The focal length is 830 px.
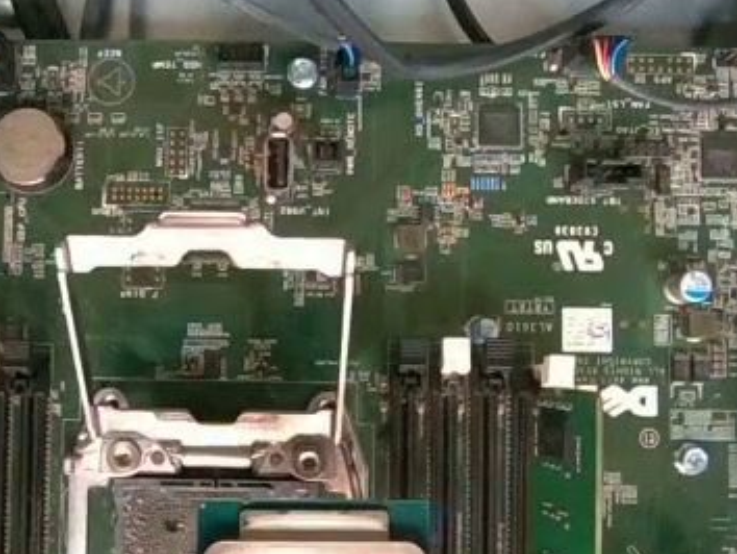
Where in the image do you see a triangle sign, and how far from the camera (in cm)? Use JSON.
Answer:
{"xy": [113, 80], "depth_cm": 21.2}

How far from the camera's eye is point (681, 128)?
8.95 inches

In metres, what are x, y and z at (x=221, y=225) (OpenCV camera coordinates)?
(-0.038, -0.013, 0.209)

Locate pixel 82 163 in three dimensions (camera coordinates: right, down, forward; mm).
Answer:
(-75, -30, 210)

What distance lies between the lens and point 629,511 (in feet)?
0.715

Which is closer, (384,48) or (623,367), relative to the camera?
(384,48)

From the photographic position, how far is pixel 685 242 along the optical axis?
22.5 cm

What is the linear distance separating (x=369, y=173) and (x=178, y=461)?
0.289 ft

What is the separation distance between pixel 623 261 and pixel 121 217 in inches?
5.13

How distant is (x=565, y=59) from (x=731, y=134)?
0.048m

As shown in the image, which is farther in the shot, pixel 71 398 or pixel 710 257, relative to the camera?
pixel 710 257

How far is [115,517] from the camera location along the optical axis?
20.2cm

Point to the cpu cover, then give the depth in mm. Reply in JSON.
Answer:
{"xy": [275, 253], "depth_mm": 212}

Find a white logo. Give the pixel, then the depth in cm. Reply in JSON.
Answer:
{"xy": [629, 400], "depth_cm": 22.0}

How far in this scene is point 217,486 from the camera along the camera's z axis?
0.202 m

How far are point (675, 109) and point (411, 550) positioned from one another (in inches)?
4.95

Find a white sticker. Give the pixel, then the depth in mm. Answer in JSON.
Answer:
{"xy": [583, 325], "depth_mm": 220}

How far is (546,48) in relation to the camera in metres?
0.218

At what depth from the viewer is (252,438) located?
199mm

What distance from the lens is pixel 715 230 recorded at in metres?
0.226

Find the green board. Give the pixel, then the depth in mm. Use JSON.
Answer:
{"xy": [477, 198], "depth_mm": 220}
